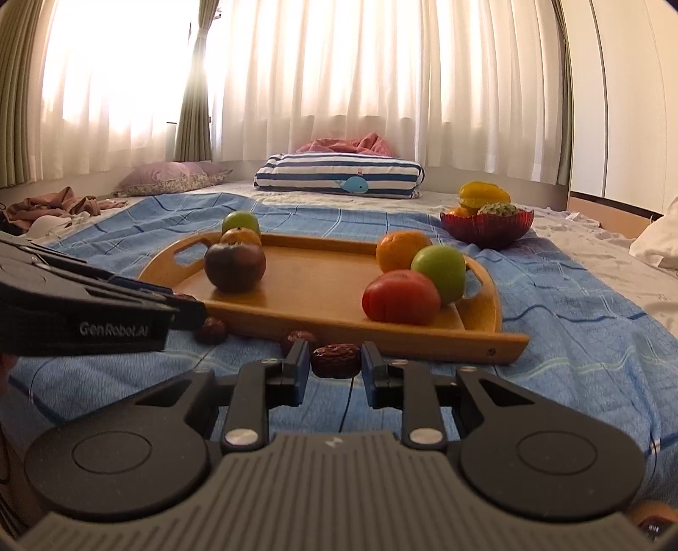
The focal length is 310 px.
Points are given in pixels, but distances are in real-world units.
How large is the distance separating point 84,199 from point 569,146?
7.547ft

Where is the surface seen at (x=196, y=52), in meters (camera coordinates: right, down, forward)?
(-0.849, -1.332, 1.462)

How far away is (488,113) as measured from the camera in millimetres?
1479

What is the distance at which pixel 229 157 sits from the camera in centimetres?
182.7

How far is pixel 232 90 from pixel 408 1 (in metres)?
1.215

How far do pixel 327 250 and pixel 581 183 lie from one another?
150.4 cm

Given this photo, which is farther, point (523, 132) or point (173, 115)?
point (173, 115)

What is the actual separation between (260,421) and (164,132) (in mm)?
1948

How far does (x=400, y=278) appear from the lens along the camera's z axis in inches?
9.80

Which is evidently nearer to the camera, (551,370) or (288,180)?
(551,370)

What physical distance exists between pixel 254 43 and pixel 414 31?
38.13 inches

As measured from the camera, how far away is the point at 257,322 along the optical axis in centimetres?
23.5

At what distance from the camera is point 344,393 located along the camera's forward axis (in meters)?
0.186

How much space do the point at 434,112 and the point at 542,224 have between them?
3.373ft

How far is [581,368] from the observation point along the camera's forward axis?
184mm

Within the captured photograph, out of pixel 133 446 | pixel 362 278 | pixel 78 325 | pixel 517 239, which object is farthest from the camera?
pixel 517 239

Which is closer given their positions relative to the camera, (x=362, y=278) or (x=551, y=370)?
(x=551, y=370)

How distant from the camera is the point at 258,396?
0.239 feet

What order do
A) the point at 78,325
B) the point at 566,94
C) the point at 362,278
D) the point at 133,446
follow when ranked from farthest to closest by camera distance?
1. the point at 566,94
2. the point at 362,278
3. the point at 78,325
4. the point at 133,446

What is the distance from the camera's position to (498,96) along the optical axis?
1.422 metres

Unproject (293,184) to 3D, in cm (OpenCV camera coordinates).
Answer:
(-17.5, -35.6, 128.2)

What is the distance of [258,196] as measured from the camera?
1089 mm

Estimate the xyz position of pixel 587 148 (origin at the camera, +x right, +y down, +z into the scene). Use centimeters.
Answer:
(123.0, -59.4, 108.8)
